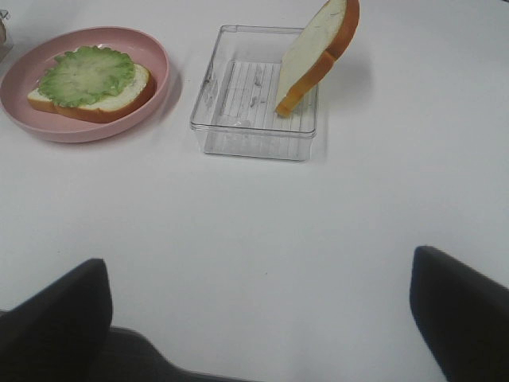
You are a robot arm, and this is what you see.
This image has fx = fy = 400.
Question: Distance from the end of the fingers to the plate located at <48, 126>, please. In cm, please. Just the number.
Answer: 43.8

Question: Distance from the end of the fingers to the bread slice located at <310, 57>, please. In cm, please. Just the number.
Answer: 35.3

